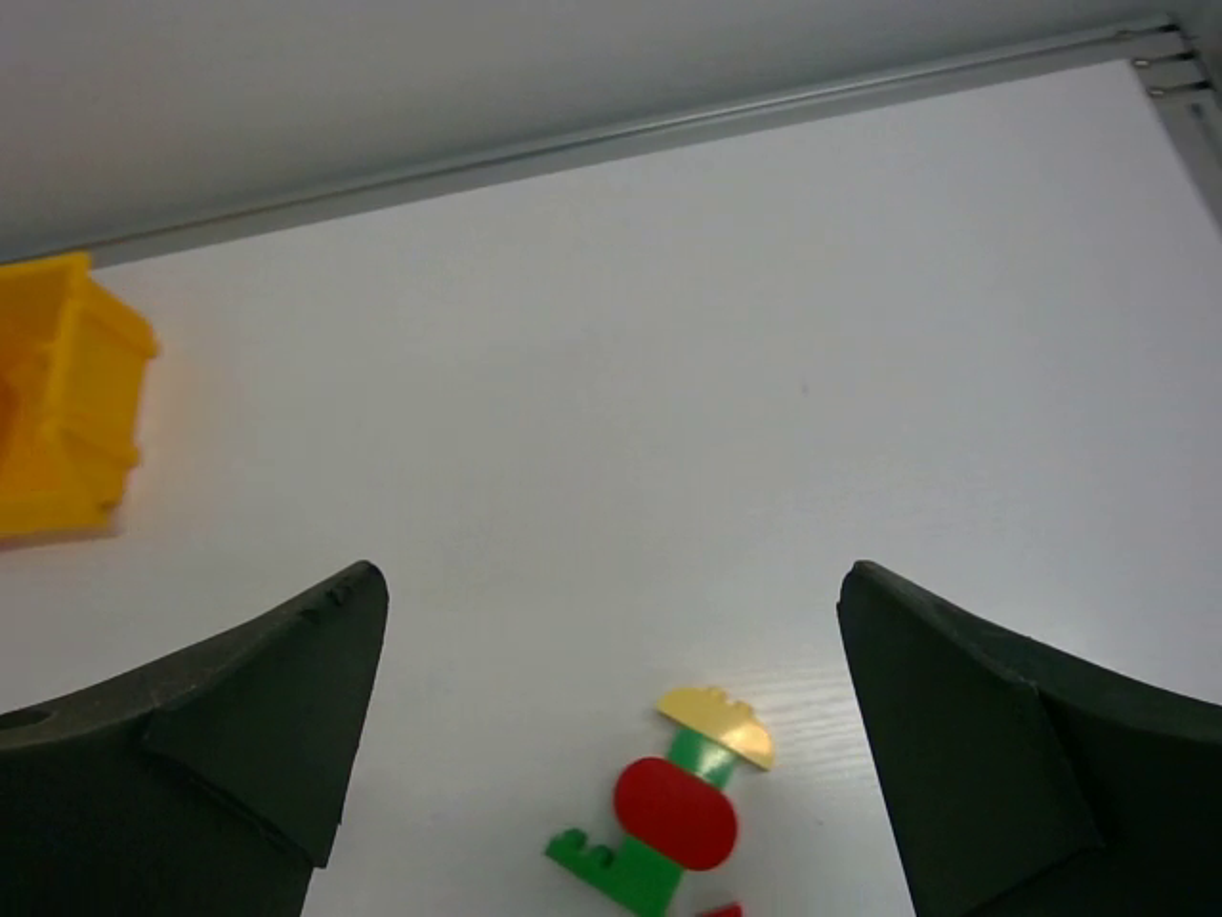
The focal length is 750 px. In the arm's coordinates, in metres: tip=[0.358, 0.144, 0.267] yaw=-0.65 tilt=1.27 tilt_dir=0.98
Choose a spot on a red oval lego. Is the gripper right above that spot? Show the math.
Red oval lego: at (669, 807)
Where the gripper would land: (701, 714)
Gap right in the picture ≈ -0.018 m
Gap up in the picture ≈ -0.043 m
Picture right, in the arm's axes = (cos(yaw), sin(yaw)) = (cos(-0.65), sin(-0.65)) = (0.796, -0.605)
Picture up, in the arm's axes = (-sin(yaw), cos(yaw)) = (0.605, 0.796)
Move = gap right * picture right + gap up * picture up = -0.018 * (0.796, -0.605) + (-0.043) * (0.605, 0.796) = (-0.040, -0.023) m
Goal = tip + move = (0.358, 0.144) + (-0.040, -0.023) = (0.318, 0.121) m
Length of the move = sqrt((-0.040)^2 + (-0.023)^2) = 0.046 m
Lined up (within 0.02 m)? 0.046 >= 0.02, so no
